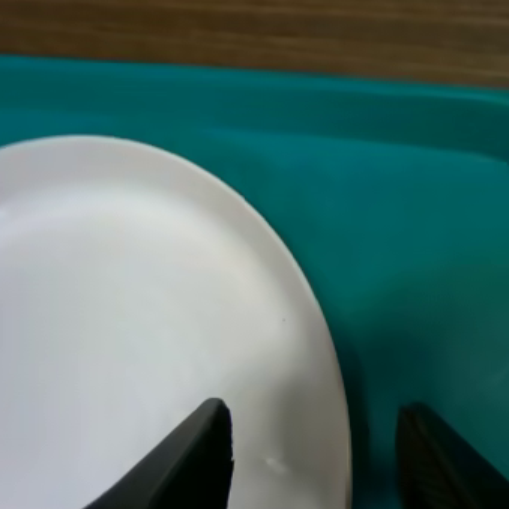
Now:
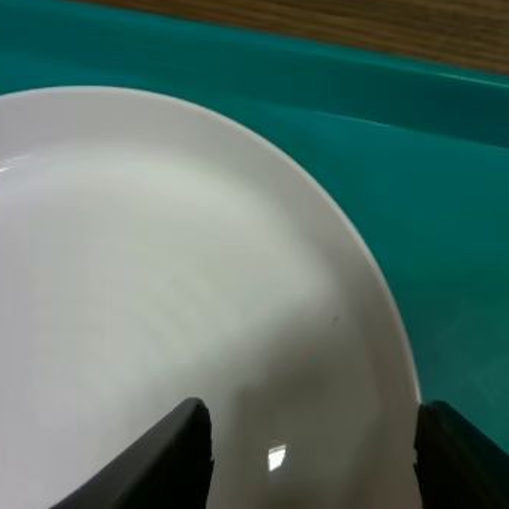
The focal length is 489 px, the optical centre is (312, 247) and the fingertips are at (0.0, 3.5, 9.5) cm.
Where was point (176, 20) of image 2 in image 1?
[138, 65]
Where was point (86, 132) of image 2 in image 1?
[68, 177]
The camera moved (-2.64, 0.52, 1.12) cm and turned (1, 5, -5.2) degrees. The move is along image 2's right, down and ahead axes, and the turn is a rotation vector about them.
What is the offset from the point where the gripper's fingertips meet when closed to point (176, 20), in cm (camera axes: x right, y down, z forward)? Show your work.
In image 1: (138, 65)
Lens distortion: small
With the camera's turn undone = (138, 65) rotated by (-1, -5, 5.2) degrees = (107, 51)
Disparity in x = 107 - 176 = -69 px
Pixels from centre = 107 - 312 = -205 px
Depth = (focal length * move right - pixels from centre * move ahead) / disparity = (489 * (-2.64) - (-205) * 1.12) / (-69) = (-1290.96 - (-229.6)) / (-69) = -1061.36 / (-69) = 15.4 cm
Right of the camera = (x - centre x) * depth / focal length = (176 - 312) * 15.4 / 489 = -4.3 cm
Down from the camera = (y - centre y) * depth / focal length = (20 - 247) * 15.4 / 489 = -7.1 cm
From the fingertips = (right, down, depth) - fingertips = (-4.3, -7.1, 15.4) - (0.0, 3.5, 9.5) = (-4.3, -10.6, 5.9) cm
Is that point where the fingertips would close? no
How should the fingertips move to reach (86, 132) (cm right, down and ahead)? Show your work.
In image 1: (68, 177)
Lens distortion: small
With the camera's turn undone = (68, 177) rotated by (-1, -5, 5.2) degrees = (20, 158)
Disparity in x = 20 - 86 = -66 px
Pixels from centre = 20 - 312 = -292 px
Depth = (focal length * move right - pixels from centre * move ahead) / disparity = (489 * (-2.64) - (-292) * 1.12) / (-66) = (-1290.96 - (-327.04)) / (-66) = -963.92 / (-66) = 14.6 cm
Right of the camera = (x - centre x) * depth / focal length = (86 - 312) * 14.6 / 489 = -6.7 cm
Down from the camera = (y - centre y) * depth / focal length = (132 - 247) * 14.6 / 489 = -3.4 cm
From the fingertips = (right, down, depth) - fingertips = (-6.7, -3.4, 14.6) - (0.0, 3.5, 9.5) = (-6.7, -6.9, 5.1) cm
Is that point where the fingertips would close? no
